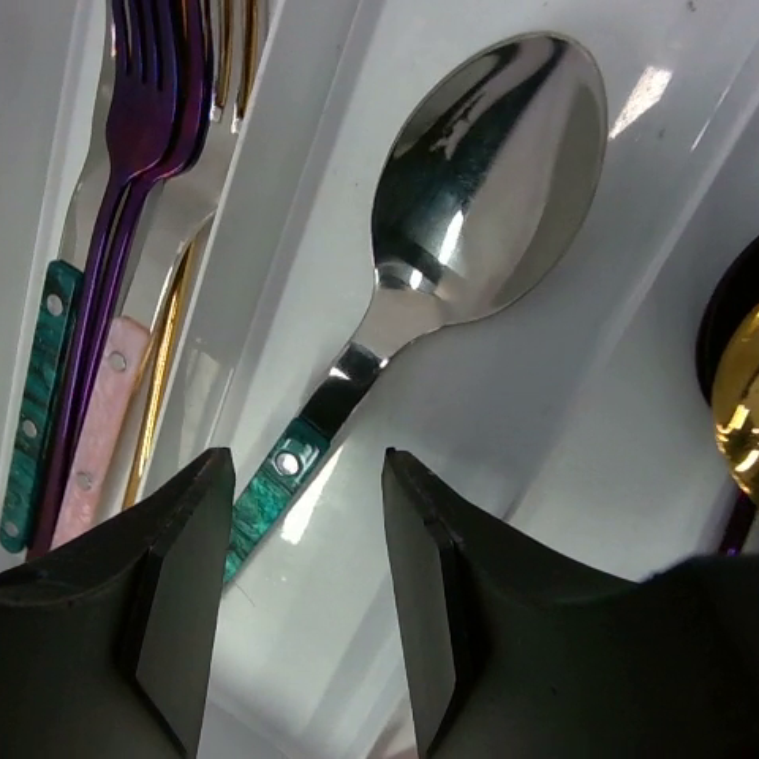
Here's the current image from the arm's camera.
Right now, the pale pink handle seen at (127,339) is 65 millimetres from the gripper tips.
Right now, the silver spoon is 75 millimetres from the gripper tips.
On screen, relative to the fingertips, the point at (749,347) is higher.
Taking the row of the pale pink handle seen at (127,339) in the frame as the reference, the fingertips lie below it.
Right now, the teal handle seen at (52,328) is 91 millimetres from the gripper tips.
